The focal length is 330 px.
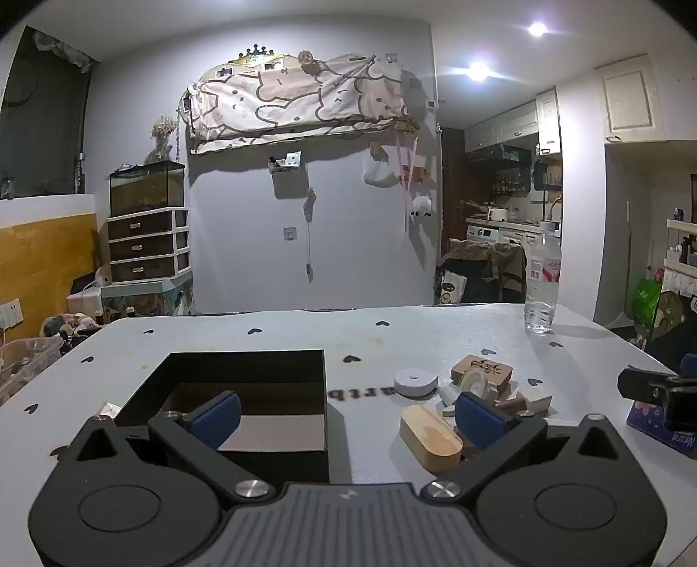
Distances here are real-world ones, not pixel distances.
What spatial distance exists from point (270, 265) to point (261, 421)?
1.15 meters

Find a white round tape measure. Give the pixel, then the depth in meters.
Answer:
(414, 380), 0.404 meters

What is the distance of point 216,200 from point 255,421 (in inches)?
48.79

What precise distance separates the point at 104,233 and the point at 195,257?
1.764 feet

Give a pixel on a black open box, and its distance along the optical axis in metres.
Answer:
(244, 371), 0.366 metres

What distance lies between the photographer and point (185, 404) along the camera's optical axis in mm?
343

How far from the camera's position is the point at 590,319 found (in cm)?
155.7

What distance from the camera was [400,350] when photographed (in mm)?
535

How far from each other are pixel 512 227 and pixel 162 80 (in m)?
2.71

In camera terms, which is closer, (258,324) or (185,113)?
(258,324)

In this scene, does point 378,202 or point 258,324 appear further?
point 378,202

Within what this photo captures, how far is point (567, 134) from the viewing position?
1.50 metres

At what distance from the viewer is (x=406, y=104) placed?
1.18 meters

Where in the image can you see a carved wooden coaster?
(483, 364)

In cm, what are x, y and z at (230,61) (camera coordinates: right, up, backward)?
(-53.0, 116.2, -105.5)

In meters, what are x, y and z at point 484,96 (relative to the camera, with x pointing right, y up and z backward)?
(1.102, 1.794, -2.010)

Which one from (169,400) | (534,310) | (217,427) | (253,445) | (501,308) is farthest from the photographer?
(501,308)

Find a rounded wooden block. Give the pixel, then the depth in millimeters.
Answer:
(429,438), 284 millimeters

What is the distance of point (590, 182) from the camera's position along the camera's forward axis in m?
1.42

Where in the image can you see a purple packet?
(666,429)

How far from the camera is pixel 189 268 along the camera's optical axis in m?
1.30

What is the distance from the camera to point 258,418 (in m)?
0.33

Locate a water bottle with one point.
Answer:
(543,279)
